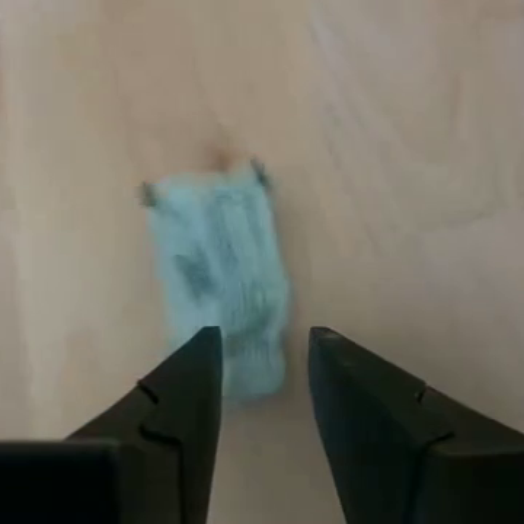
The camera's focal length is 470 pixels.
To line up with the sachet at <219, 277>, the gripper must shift left.
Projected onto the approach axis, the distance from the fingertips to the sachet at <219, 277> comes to 0.015 meters.
